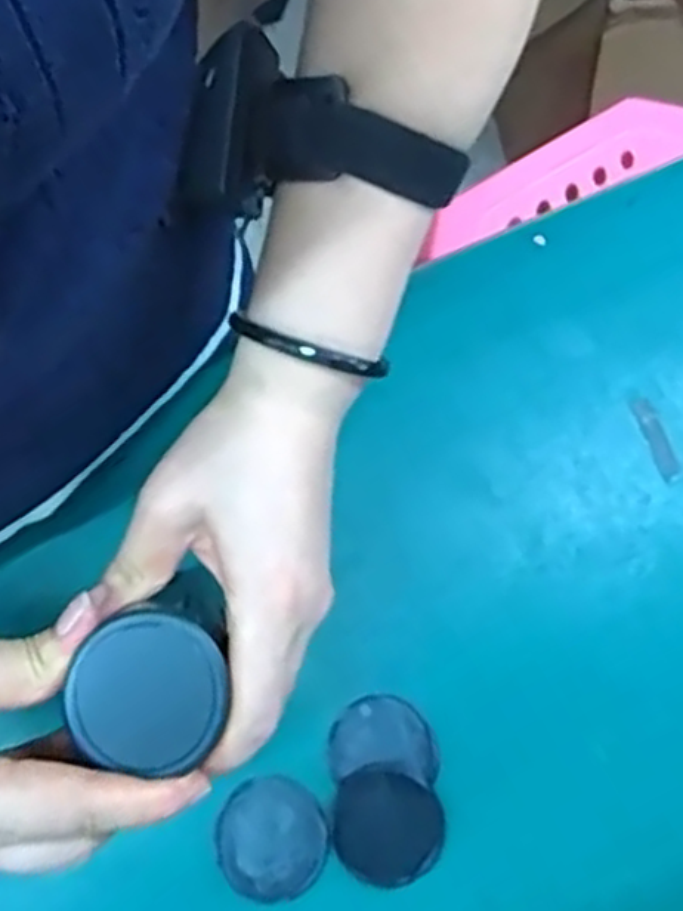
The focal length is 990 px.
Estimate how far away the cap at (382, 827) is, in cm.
44.9
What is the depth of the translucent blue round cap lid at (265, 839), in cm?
45.4
